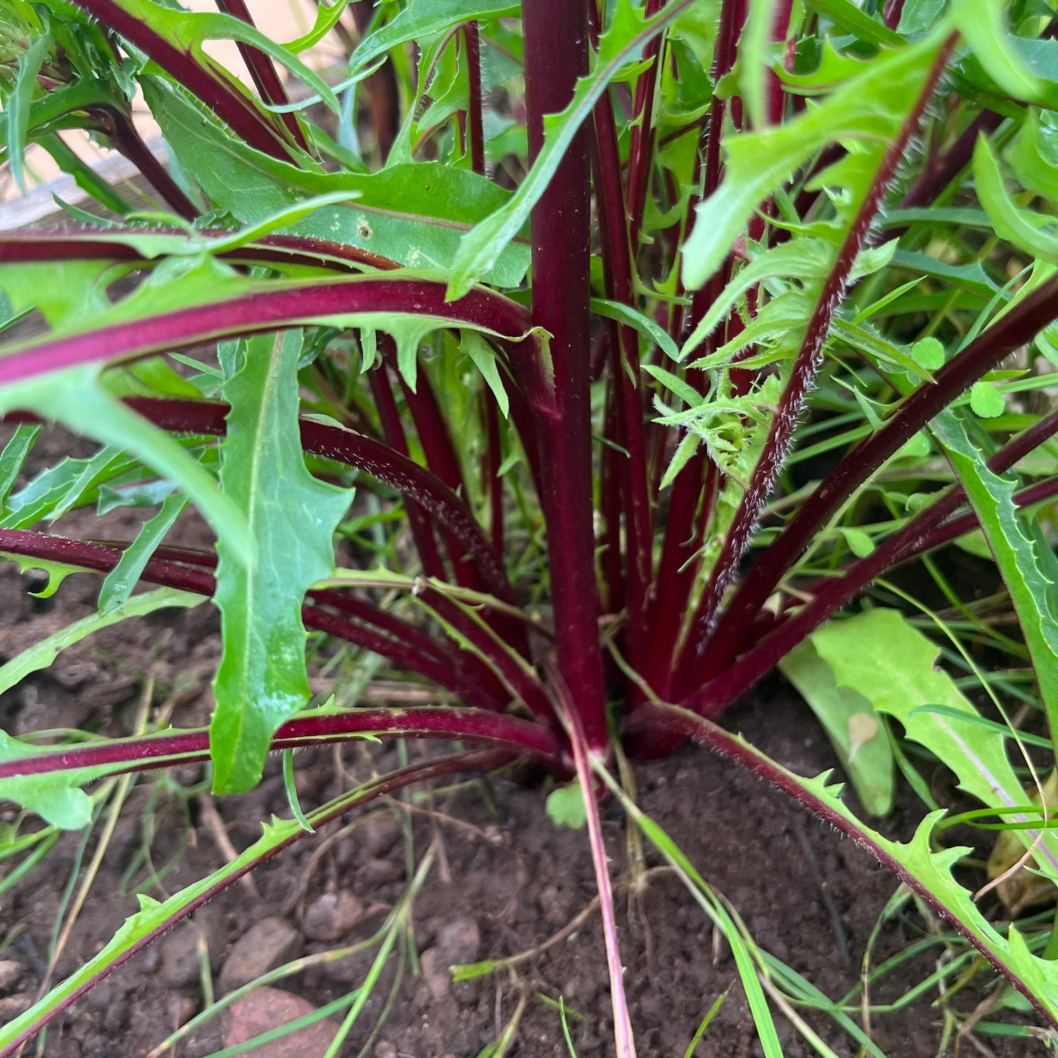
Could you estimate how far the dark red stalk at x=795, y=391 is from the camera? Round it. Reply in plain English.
The dark red stalk at x=795, y=391 sits about 22 centimetres away.

